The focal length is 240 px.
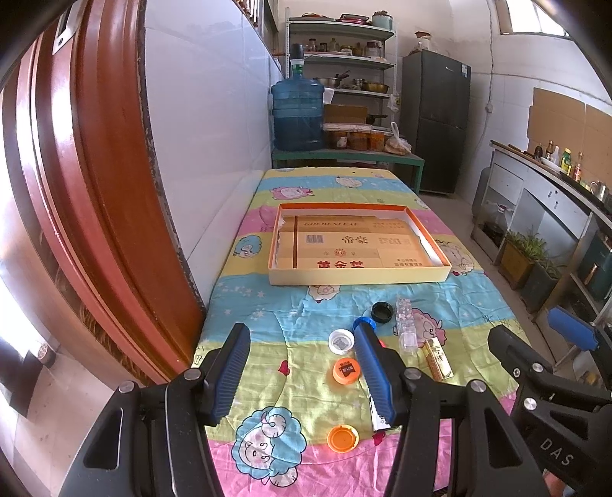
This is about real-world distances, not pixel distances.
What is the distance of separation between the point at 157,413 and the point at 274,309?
0.260 m

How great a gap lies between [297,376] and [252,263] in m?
0.217

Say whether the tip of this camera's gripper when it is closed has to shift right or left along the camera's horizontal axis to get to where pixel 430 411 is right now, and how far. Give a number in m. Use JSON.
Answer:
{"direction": "right", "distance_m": 0.039}

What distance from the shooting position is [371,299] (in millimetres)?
332

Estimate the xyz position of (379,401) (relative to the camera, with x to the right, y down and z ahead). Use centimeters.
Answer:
(2.8, 5.0, 7.4)

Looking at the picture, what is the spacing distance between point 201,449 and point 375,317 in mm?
282

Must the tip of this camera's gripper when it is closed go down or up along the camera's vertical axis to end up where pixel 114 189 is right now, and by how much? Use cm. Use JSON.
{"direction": "up", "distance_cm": 10.1}

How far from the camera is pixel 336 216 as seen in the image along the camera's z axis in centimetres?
52.0

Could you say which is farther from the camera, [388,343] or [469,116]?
[469,116]

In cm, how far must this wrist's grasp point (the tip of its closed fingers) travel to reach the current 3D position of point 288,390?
14.1

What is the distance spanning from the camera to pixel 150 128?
6.71 inches

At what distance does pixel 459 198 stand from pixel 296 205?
7.659 feet

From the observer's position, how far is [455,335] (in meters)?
0.270

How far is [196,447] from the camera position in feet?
0.144

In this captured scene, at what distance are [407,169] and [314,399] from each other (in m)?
2.369

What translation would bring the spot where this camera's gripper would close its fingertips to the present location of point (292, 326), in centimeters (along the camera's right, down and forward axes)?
(-1.4, 4.2, 16.6)

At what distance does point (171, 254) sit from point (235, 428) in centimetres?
20.6

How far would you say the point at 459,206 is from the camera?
73.83 inches

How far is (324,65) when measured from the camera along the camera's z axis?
167.6 centimetres

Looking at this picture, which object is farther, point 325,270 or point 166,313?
point 325,270

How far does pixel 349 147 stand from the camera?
111.7 cm

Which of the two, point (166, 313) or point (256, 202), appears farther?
point (256, 202)

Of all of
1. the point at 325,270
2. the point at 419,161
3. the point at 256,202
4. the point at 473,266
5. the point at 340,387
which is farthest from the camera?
the point at 419,161

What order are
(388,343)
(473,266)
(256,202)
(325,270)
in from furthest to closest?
(256,202)
(473,266)
(325,270)
(388,343)

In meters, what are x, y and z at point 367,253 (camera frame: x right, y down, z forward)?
(0.115, -0.024, 0.410)

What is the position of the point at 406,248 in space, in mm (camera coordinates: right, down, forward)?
(200, -37, 424)

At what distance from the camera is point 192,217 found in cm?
29.2
